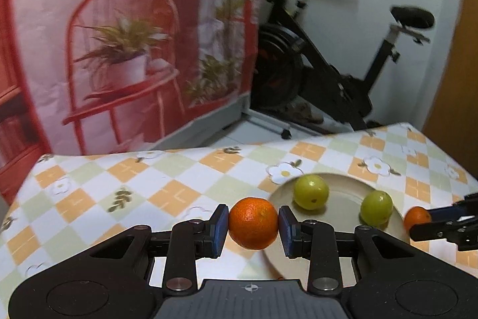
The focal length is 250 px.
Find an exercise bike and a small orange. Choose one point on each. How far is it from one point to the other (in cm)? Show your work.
Exercise bike: at (282, 77), depth ~ 130.4 cm
Small orange: at (252, 217), depth ~ 14.8 cm
Gap in the image plane ~ 47.1 cm
Depth gap = 130.4 - 14.8 = 115.6 cm
Straight-line distance = sqrt(gap in the image plane**2 + depth gap**2) = sqrt(47.1**2 + 115.6**2) = 124.8 cm
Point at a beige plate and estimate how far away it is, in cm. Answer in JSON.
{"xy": [348, 191], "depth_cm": 35.0}
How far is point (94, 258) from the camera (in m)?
0.062
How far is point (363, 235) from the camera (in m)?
0.090
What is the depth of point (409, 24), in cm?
80.7
